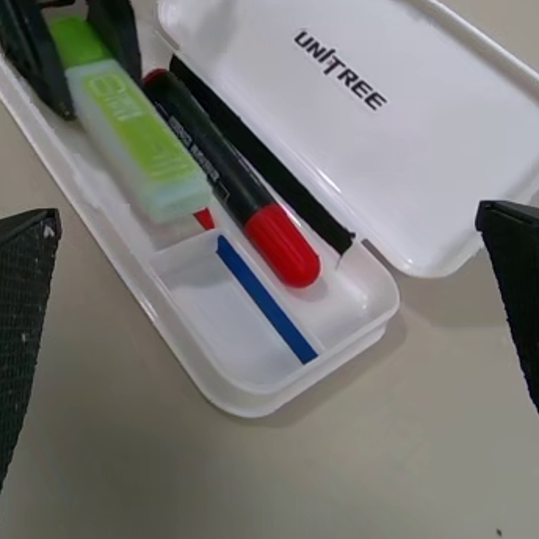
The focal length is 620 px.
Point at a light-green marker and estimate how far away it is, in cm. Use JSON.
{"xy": [165, 182], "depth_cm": 24.2}
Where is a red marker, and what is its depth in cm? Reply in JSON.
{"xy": [267, 224], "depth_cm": 26.4}
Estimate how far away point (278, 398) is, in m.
0.214
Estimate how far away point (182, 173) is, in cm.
24.6
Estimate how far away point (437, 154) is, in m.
0.267
